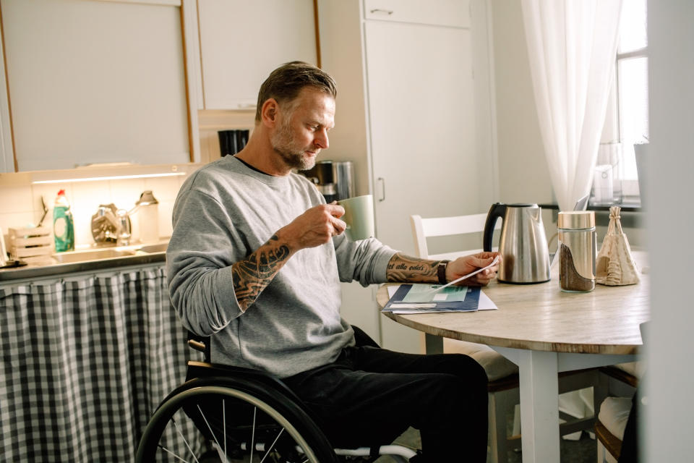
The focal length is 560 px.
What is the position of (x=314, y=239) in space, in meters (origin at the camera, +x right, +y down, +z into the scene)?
(-0.07, 0.02, 1.17)

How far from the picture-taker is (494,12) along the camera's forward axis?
3.14 metres

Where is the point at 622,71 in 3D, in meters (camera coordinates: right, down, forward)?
(1.22, -0.71, 2.46)

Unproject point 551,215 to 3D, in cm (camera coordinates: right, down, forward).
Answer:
(104, -8, 282)

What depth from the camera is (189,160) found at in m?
2.75

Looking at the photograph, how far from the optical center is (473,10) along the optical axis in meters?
3.14

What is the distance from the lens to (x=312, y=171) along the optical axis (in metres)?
2.99

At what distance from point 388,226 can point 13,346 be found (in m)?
1.73

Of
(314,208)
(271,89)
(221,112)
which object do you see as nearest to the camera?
(314,208)

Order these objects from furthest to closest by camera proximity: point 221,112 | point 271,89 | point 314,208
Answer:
point 221,112 > point 271,89 > point 314,208

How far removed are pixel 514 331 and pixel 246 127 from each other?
7.87 ft

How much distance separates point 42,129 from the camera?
2.44 meters

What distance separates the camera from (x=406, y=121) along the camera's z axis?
115 inches

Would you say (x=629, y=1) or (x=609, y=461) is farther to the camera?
(x=629, y=1)

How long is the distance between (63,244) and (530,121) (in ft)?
7.98

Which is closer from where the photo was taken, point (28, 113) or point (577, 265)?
point (577, 265)

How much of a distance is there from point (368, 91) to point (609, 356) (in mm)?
1991

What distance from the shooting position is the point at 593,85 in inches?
94.0

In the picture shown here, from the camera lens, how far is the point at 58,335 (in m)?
2.08

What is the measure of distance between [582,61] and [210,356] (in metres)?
2.05

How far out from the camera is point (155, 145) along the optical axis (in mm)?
2672

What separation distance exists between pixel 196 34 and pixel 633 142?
2.06 meters

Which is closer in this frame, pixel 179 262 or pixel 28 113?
pixel 179 262
